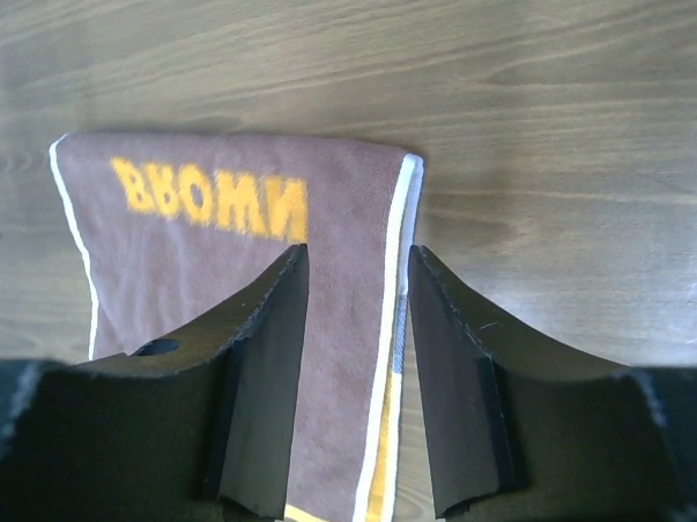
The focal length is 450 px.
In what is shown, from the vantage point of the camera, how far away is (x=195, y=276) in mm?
307

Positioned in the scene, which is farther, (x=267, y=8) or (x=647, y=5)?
(x=267, y=8)

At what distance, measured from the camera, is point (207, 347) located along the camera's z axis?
2.84 inches

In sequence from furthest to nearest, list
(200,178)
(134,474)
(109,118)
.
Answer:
1. (109,118)
2. (200,178)
3. (134,474)

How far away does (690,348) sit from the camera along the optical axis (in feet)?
0.61

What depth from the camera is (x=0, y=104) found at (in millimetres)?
390

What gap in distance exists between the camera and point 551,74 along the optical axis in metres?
0.20

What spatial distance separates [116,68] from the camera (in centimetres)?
33.1

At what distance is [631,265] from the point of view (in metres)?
0.19

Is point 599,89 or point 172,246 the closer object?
point 599,89

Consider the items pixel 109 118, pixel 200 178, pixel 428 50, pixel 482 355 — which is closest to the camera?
pixel 482 355

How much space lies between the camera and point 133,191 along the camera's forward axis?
1.017 feet

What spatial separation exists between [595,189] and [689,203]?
1.40 inches

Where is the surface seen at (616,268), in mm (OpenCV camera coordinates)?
(119, 3, 197)

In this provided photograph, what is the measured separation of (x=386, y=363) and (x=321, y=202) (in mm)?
93

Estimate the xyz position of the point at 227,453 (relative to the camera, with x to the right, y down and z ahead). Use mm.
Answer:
(-19, 30, 71)

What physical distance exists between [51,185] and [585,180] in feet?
1.30

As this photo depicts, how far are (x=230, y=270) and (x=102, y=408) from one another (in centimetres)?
25.7

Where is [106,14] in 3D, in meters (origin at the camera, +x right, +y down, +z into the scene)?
(-0.175, -0.179, 0.329)

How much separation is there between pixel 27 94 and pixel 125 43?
12.0 centimetres

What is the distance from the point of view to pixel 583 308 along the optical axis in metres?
0.20

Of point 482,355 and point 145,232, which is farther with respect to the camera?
point 145,232

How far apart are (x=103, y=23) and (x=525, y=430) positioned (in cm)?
39.4
